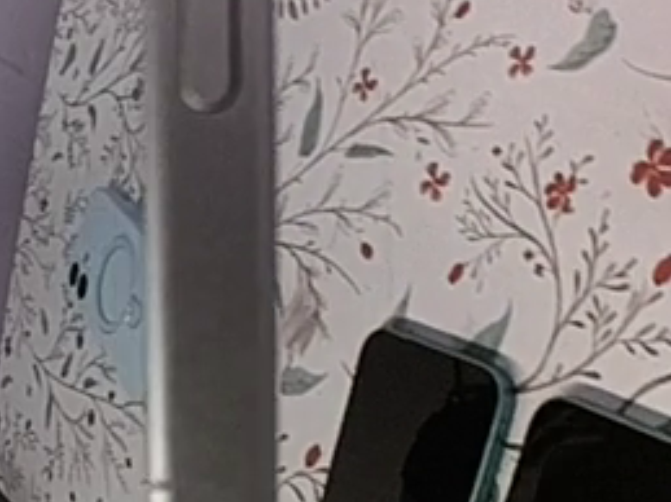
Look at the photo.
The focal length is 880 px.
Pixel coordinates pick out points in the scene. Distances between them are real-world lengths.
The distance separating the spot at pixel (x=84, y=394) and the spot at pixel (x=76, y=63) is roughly 25.5 cm.
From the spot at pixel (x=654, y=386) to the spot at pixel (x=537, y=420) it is 3.8 cm.
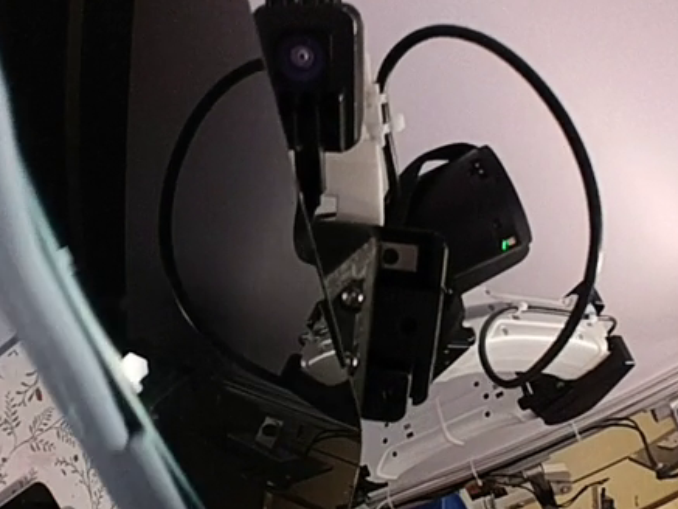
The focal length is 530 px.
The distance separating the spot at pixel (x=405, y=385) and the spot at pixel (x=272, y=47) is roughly 12.1 cm.
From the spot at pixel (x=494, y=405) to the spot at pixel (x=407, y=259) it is 35.8 cm.
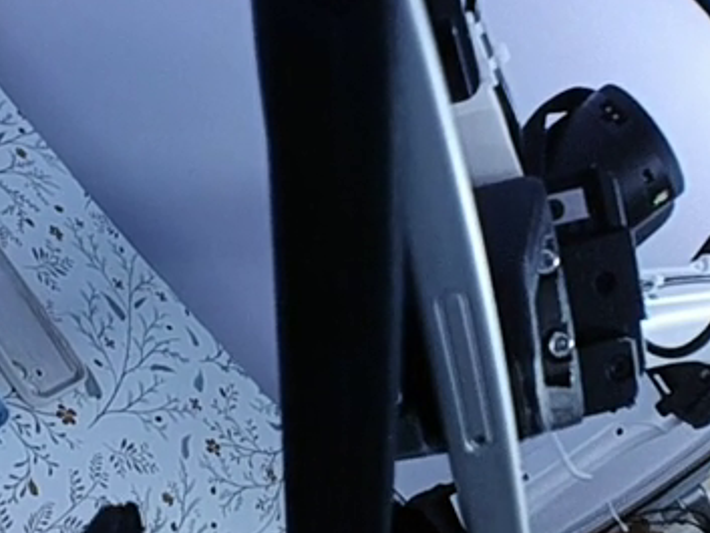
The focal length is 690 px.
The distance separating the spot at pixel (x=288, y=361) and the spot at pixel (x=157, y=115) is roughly 70.4 cm.
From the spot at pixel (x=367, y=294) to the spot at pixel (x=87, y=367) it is 52.0 cm.
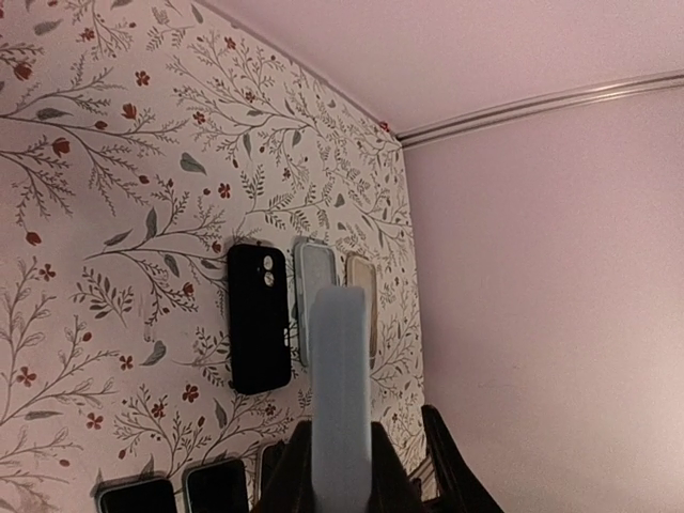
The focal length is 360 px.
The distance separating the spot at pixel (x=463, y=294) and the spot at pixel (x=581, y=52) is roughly 53.9 cm.
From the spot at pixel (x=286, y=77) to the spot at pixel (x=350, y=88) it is 17.5 cm.
